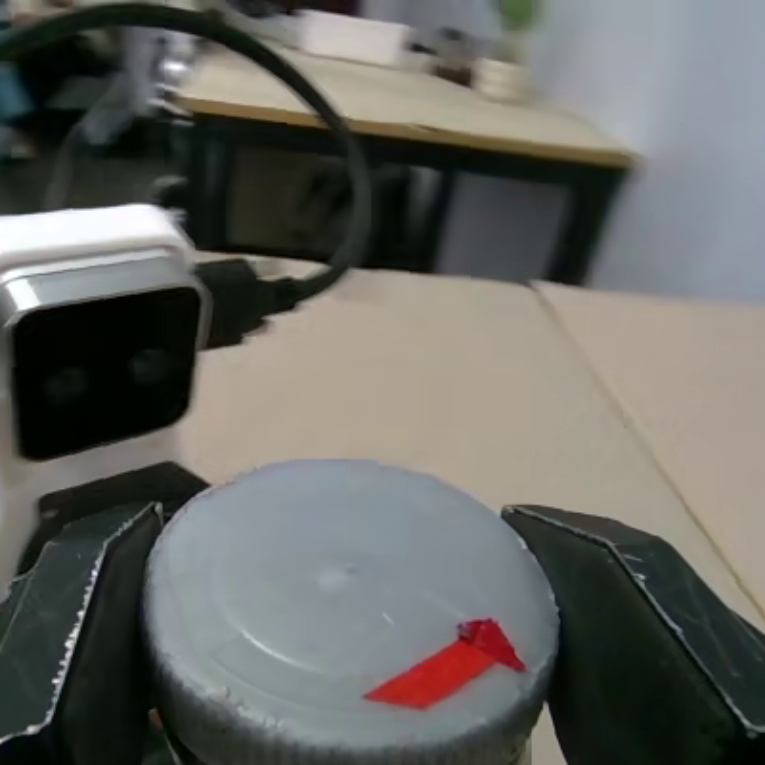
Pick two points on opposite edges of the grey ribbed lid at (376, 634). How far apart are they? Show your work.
Real size ≈ 4.2 cm
Edge pixels: (148, 634), (557, 634)
Size in the image = 557 − 148 = 409 px
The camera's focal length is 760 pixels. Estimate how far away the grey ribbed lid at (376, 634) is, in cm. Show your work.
Distance = focal length × real size / size in the image = 760 × 4.2 / 409 = 7.8 cm
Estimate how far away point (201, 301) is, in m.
0.155
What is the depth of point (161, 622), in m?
0.078
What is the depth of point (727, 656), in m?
0.063
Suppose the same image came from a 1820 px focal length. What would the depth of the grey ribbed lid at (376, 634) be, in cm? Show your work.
Distance = focal length × real size / size in the image = 1820 × 4.2 / 409 = 18.7 cm
